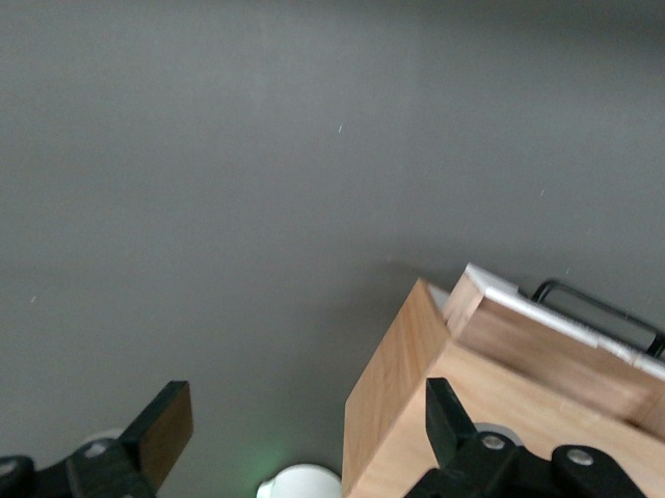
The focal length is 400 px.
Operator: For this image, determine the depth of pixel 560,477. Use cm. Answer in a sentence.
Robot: From the lens, pixel 560,477 is about 9.4 centimeters away.
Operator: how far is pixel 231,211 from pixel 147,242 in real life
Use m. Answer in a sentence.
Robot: distance from pixel 147,242 to pixel 231,211 is roughly 0.148 meters
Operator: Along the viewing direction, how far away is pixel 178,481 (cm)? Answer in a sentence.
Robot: Seen from the camera, pixel 178,481 lies at a depth of 76.4 centimeters.
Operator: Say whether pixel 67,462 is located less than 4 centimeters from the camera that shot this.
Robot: no
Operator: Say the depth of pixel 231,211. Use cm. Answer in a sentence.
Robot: Pixel 231,211 has a depth from the camera of 60.8 centimeters.
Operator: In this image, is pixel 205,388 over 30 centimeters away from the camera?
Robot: yes
